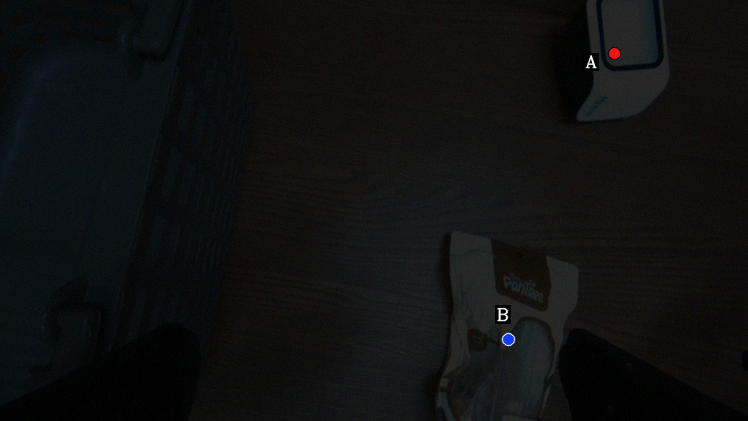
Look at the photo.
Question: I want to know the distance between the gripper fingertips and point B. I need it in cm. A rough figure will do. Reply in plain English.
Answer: Around 31 centimetres, I'd say.

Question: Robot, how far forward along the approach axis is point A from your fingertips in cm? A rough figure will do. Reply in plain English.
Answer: Estimated 36 centimetres.

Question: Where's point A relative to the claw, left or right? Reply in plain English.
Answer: For point A, it's right.

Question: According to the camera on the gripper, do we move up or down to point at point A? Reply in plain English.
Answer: That's a move up.

